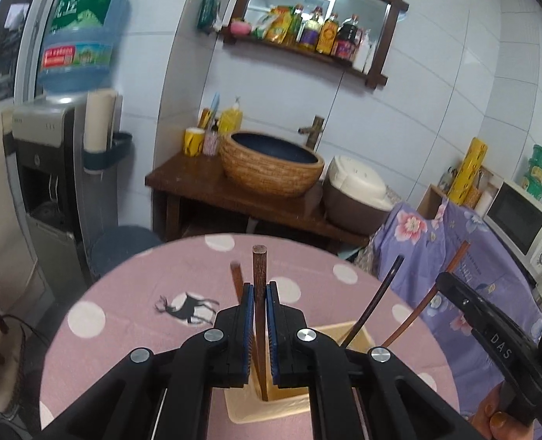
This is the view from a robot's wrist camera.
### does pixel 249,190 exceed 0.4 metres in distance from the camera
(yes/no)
yes

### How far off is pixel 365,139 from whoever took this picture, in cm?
103.8 centimetres

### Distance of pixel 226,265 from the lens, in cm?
47.6 centimetres

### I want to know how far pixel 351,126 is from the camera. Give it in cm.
101.3 centimetres

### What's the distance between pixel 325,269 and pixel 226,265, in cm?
23.8 centimetres

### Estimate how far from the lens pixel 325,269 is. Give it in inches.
22.0 inches

